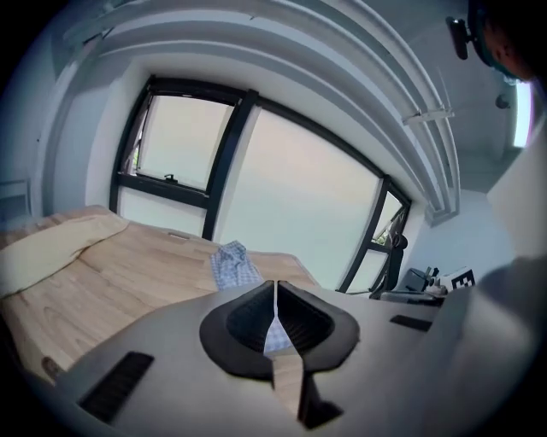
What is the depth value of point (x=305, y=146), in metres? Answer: It's 1.027 m away.
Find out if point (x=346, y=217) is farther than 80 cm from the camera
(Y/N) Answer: Y.
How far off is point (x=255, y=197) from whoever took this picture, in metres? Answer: Maybe 1.026 m.
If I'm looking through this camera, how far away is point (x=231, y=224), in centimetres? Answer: Maybe 102.4 cm.
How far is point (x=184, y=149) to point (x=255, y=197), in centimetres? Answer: roughly 71.9 cm
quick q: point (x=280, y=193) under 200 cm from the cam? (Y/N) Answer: Y.
